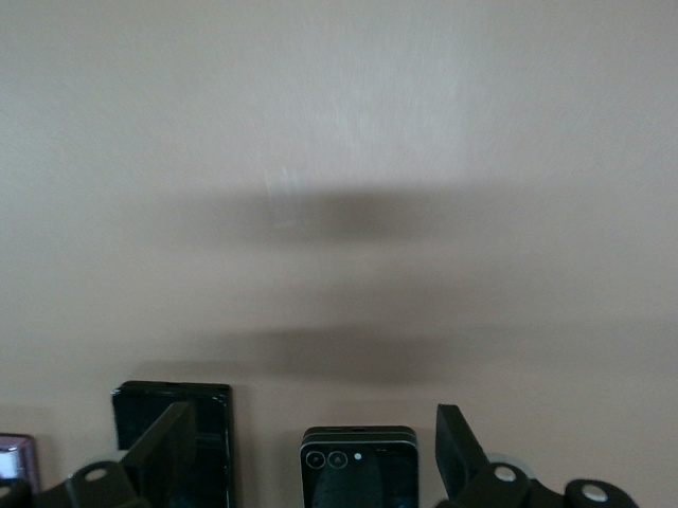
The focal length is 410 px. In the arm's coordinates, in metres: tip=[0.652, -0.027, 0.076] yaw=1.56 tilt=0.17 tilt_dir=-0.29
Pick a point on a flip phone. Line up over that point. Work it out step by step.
Flip phone: pixel (360, 470)
Spot straight below the gripper: (331, 329)
Offset right in the picture ≈ 0.018 m
Offset up in the picture ≈ -0.080 m
Picture right, in the arm's axes = (cos(yaw), sin(yaw)) = (cos(1.56), sin(1.56)) = (0.011, 1.000)
Picture up, in the arm's axes = (-sin(yaw), cos(yaw)) = (-1.000, 0.011)
Move = offset right × picture right + offset up × picture up = 0.018 × (0.011, 1.000) + (-0.080) × (-1.000, 0.011) = (0.080, 0.017) m
Goal = tip + move = (0.652, -0.027) + (0.080, 0.017) = (0.732, -0.010) m
Length of the move = √(0.080² + 0.017²) = 0.082 m
Lined up to begin with (within 0.02 m)? 0.082 ≥ 0.02, so no
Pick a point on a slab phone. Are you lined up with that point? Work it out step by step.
Slab phone: pixel (212, 443)
Spot straight below the gripper: (331, 329)
Offset right in the picture ≈ -0.074 m
Offset up in the picture ≈ -0.070 m
Picture right, in the arm's axes = (cos(yaw), sin(yaw)) = (cos(1.56), sin(1.56)) = (0.011, 1.000)
Picture up, in the arm's axes = (-sin(yaw), cos(yaw)) = (-1.000, 0.011)
Move = offset right × picture right + offset up × picture up = -0.074 × (0.011, 1.000) + (-0.070) × (-1.000, 0.011) = (0.069, -0.075) m
Goal = tip + move = (0.652, -0.027) + (0.069, -0.075) = (0.721, -0.102) m
Length of the move = √(0.069² + (-0.075)²) = 0.102 m
Lined up (within 0.02 m)? 0.102 ≥ 0.02, so no
